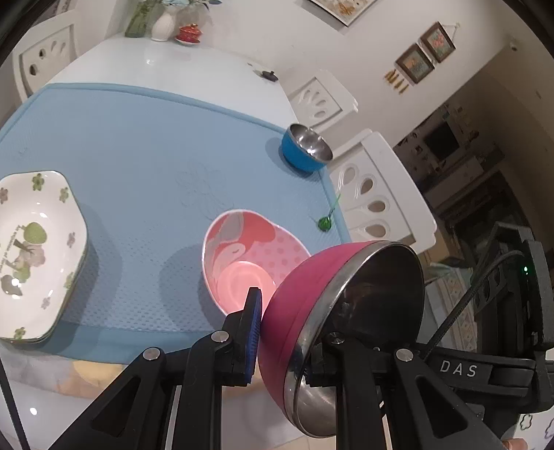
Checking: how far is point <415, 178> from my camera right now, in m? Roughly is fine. 3.76
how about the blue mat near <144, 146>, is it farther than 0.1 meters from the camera Yes
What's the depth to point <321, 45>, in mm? 794
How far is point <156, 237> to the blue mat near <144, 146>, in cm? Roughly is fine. 16
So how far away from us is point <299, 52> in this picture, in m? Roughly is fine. 0.82
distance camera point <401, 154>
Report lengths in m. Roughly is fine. 3.19
